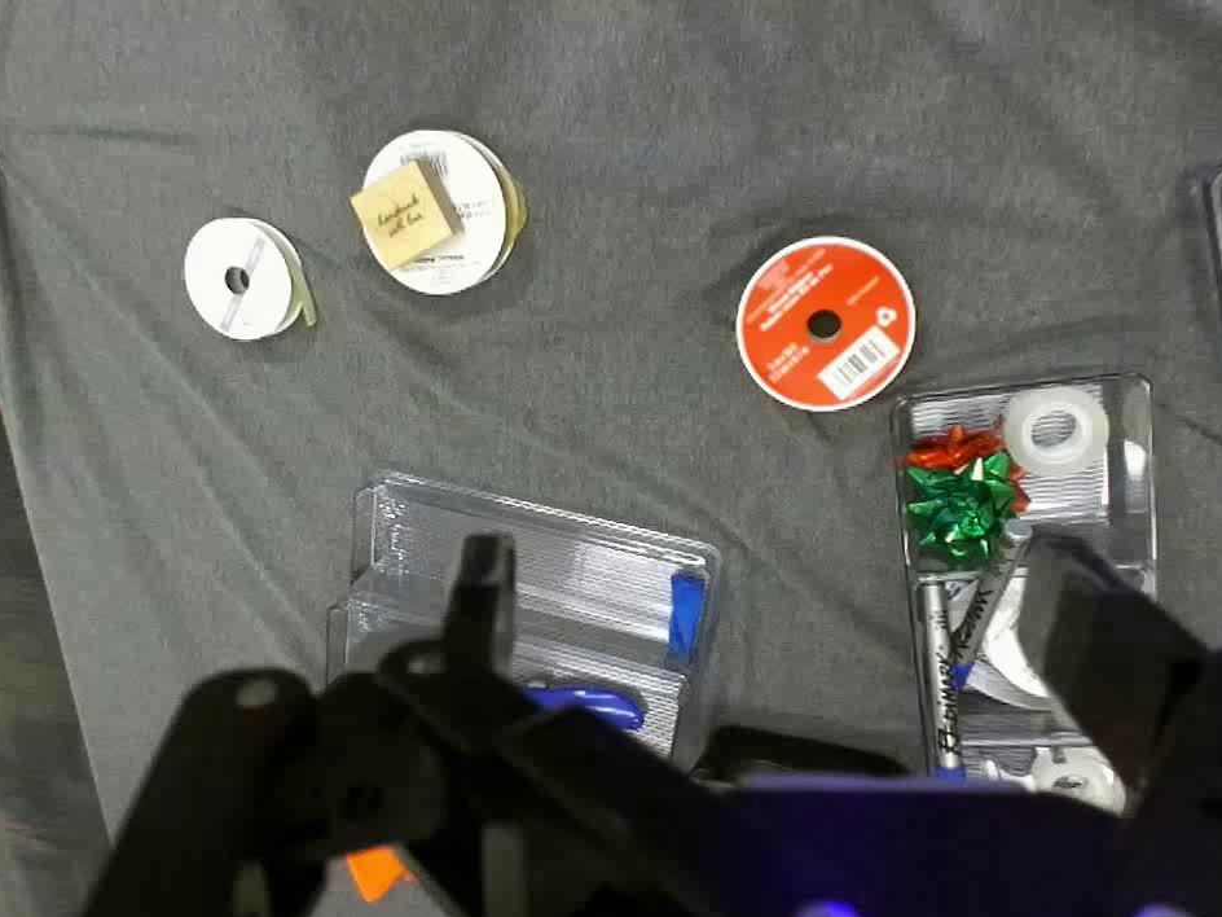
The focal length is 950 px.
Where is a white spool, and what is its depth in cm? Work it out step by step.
Location: (1058, 457)
Edge pixels: (1055, 386), (1055, 475)
Size in the image = 475 - 386 = 89 px
True size ≈ 5.2 cm
Depth = focal length * true size / size in the image = 950 * 5.2 / 89 = 55.5 cm
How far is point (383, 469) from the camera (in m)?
0.695
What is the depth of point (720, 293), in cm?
58.7
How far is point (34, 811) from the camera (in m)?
1.988
